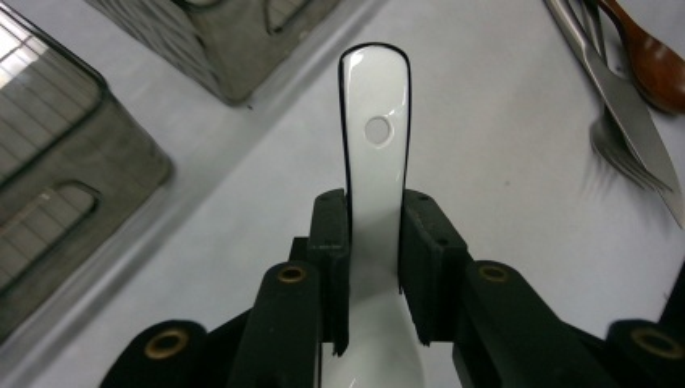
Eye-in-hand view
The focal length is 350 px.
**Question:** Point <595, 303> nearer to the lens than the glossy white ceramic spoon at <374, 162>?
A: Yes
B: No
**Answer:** B

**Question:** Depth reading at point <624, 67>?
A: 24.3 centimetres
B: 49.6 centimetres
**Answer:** A

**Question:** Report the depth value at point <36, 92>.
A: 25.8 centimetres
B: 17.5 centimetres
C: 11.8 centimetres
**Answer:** C

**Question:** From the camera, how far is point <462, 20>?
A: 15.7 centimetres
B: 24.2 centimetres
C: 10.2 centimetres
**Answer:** B

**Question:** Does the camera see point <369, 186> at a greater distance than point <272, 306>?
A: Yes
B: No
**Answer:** A

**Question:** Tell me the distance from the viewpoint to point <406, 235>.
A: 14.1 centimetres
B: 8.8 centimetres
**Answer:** B

